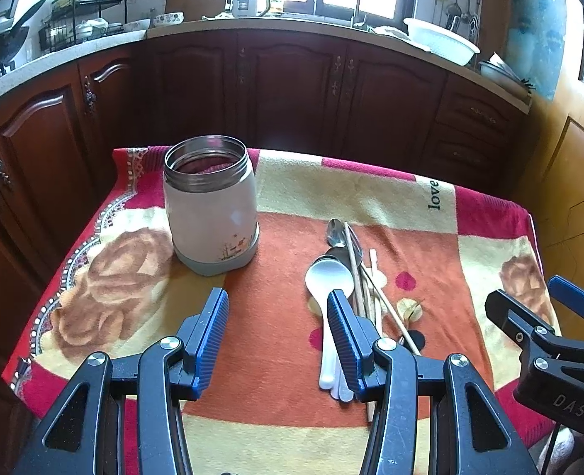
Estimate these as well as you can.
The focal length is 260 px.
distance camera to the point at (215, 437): 6.4 in
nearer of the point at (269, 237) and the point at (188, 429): The point at (188, 429)
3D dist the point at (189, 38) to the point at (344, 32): 22.9 in
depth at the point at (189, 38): 27.9 in
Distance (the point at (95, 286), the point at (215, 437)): 8.8 in
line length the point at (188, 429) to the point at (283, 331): 5.4 in
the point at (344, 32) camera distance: 26.4 in
